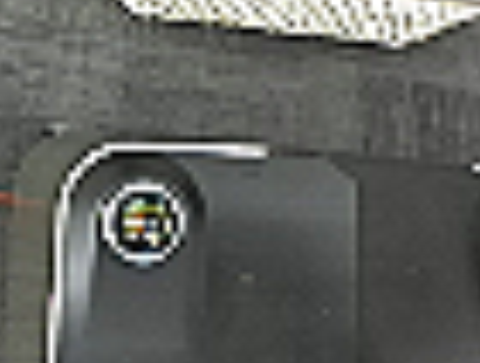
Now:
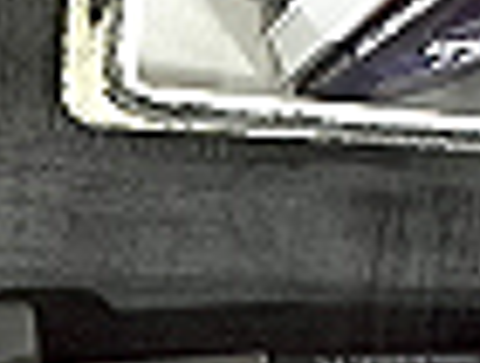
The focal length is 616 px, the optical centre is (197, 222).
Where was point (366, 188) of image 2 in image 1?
[355, 80]
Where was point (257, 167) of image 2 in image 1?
[266, 58]
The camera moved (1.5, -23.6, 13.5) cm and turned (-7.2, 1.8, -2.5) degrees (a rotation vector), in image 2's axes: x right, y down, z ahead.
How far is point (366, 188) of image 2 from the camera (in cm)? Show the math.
In image 1: (355, 80)
Lens distortion: small
With the camera's turn undone = (355, 80) rotated by (7.2, -1.8, 2.5) degrees = (348, 4)
Shift in y = 4 - 188 = -184 px
Pixels from centre = 4 - 222 = -218 px
Depth = (focal length · move down - pixels from centre · move ahead) / shift = (616 · (-23.6) - (-218) · 13.5) / (-184) = (-14537.6 - (-2943)) / (-184) = -11594.6 / (-184) = 63.0 cm
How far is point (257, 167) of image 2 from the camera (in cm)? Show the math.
In image 1: (266, 58)
Lens distortion: small
With the camera's turn undone = (266, 58) rotated by (7.2, -1.8, 2.5) degrees = (258, -25)
Shift in y = -25 - 167 = -192 px
Pixels from centre = -25 - 222 = -247 px
Depth = (focal length · move down - pixels from centre · move ahead) / shift = (616 · (-23.6) - (-247) · 13.5) / (-192) = (-14537.6 - (-3334.5)) / (-192) = -11203.1 / (-192) = 58.3 cm
